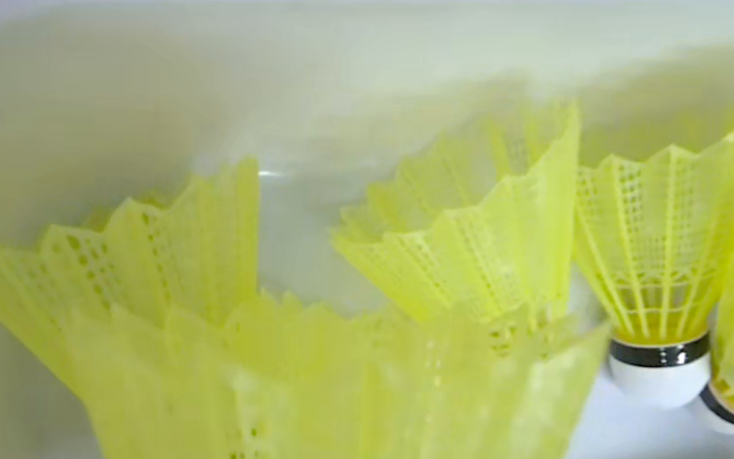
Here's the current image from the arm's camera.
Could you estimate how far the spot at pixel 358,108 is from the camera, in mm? ~143 mm
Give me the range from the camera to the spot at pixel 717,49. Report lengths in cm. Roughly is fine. ~17 cm
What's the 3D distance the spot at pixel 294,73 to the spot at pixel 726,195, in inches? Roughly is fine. ~4 in
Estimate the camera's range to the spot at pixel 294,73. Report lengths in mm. ~129 mm
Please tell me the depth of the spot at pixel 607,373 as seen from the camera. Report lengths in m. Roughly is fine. ~0.20 m
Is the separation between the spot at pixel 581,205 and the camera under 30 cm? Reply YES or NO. YES
